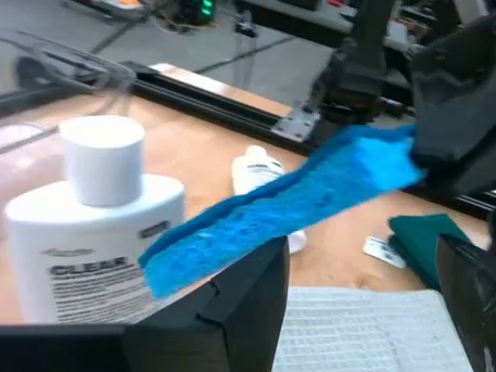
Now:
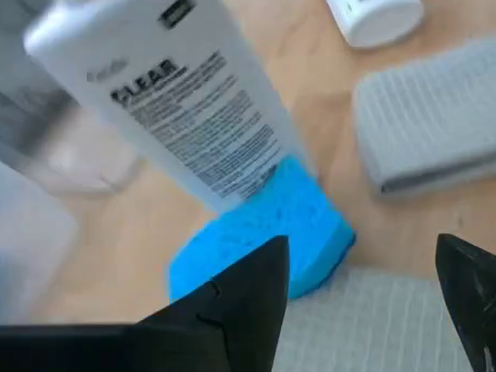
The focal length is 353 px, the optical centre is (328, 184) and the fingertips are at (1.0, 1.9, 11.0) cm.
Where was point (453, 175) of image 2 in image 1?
out of view
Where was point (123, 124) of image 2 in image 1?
[38, 289]
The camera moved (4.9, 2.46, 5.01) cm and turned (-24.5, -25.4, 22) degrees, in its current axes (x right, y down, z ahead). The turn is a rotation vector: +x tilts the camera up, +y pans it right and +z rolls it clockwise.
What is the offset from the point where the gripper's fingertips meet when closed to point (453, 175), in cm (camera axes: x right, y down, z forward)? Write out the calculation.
In image 1: out of view, so can't triangulate
Depth by eye ≈ 20.1 cm
Right of the camera = (x - centre x) * depth / focal length = (453 - 328) * 20.1 / 353 = 7.1 cm
Down from the camera = (y - centre y) * depth / focal length = (175 - 184) * 20.1 / 353 = -0.5 cm
Offset = (right, down, depth) - fingertips = (7.1, -0.5, 20.1) - (1.0, 1.9, 11.0) = (6.1, -2.4, 9.1) cm
Between the fingers? no
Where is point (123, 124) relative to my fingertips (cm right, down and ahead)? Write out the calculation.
In image 1: (38, 289)
Lens distortion: small
Without the rotation = (38, 289) rotated by (24.5, 25.4, -22) degrees = (266, 182)
Shift in x = 266 - 123 = 143 px
Pixels from centre = 266 - 328 = -62 px
Depth = (focal length * move right - pixels from centre * move ahead) / shift = (353 * 4.9 - (-62) * 5.01) / 143 = (1729.7 - (-310.62)) / 143 = 2040.32 / 143 = 14.3 cm
Right of the camera = (x - centre x) * depth / focal length = (123 - 328) * 14.3 / 353 = -8.3 cm
Down from the camera = (y - centre y) * depth / focal length = (124 - 184) * 14.3 / 353 = -2.4 cm
Offset = (right, down, depth) - fingertips = (-8.3, -2.4, 14.3) - (1.0, 1.9, 11.0) = (-9.3, -4.3, 3.3) cm
Between the fingers? no
